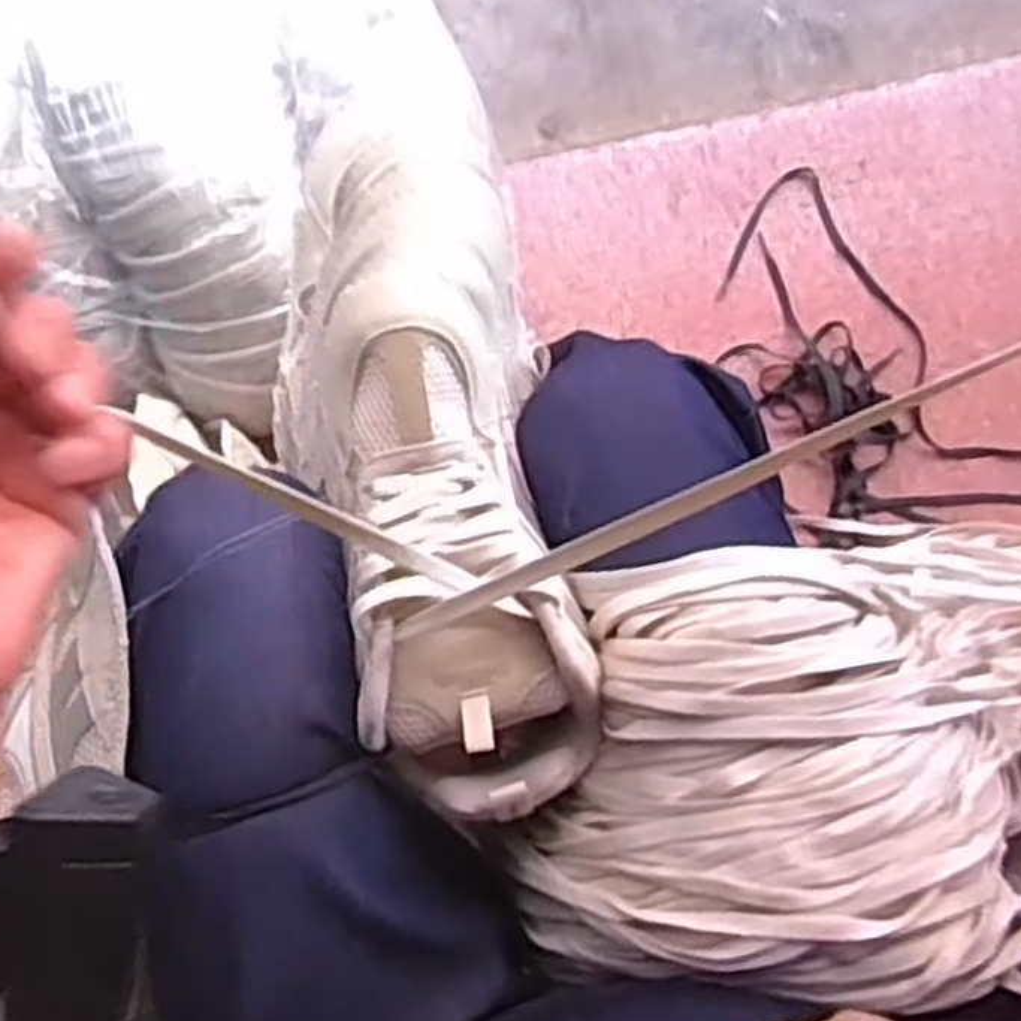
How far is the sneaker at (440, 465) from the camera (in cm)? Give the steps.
Edges: (348, 107), (491, 824)
True size across the line of sight ≈ 29.8 cm
Apparent size = √((491 - 348)² + (824 - 107)²) = 731 px
Focal length ≈ 1160 px
Distance from the camera = focal length · true size / apparent size = 1160 · 29.8 / 731 = 47.3 cm
